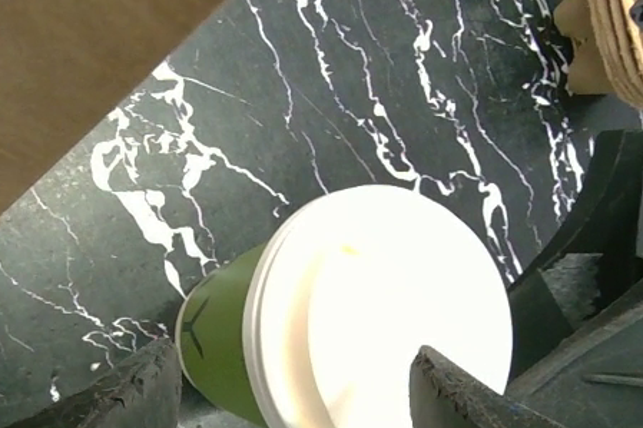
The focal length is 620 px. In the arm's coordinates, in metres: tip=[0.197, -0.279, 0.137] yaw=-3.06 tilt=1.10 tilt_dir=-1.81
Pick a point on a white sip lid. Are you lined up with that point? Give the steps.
White sip lid: at (378, 284)
Going straight down, the gripper lands at: (276, 357)
Gap right in the image ≈ 0.030 m
Gap up in the image ≈ 0.021 m
Image right, in the arm's axes = (cos(yaw), sin(yaw)) = (cos(-3.06), sin(-3.06)) = (-0.997, -0.082)
Image up, in the arm's axes = (-sin(yaw), cos(yaw)) = (0.082, -0.997)
Move = gap right × image right + gap up × image up = 0.030 × (-0.997, -0.082) + 0.021 × (0.082, -0.997) = (-0.028, -0.023) m
Goal = tip + move = (0.197, -0.279) + (-0.028, -0.023) = (0.169, -0.302) m
Distance to move = √((-0.028)² + (-0.023)²) = 0.036 m
Lined up (within 0.02 m)? 0.036 ≥ 0.02, so no
